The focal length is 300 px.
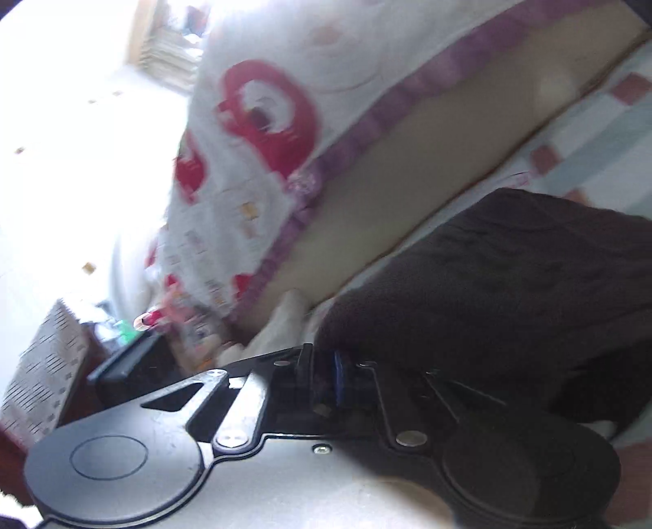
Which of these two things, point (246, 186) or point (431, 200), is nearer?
point (431, 200)

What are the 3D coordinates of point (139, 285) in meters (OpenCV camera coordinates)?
(-0.900, 0.048, 1.322)

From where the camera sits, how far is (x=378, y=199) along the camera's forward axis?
1.772ft

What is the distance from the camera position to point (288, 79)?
41.1 cm

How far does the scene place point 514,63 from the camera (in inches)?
10.82

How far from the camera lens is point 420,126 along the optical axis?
409 mm

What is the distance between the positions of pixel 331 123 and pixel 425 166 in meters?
0.17

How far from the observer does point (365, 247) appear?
638 millimetres

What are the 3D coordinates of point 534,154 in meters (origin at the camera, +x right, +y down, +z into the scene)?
(0.307, -0.175, 0.330)

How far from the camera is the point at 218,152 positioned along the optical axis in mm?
591

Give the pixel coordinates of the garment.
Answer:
(509, 293)

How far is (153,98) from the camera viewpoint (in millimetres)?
1508

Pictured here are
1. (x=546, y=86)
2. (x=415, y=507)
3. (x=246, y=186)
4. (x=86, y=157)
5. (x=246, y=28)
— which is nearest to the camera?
(x=415, y=507)

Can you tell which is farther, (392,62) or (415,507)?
(392,62)

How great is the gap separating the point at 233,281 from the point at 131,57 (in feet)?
6.21

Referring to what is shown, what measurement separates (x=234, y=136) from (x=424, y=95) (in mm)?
366

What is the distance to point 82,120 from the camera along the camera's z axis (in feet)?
4.21

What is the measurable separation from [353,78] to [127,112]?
6.125 ft
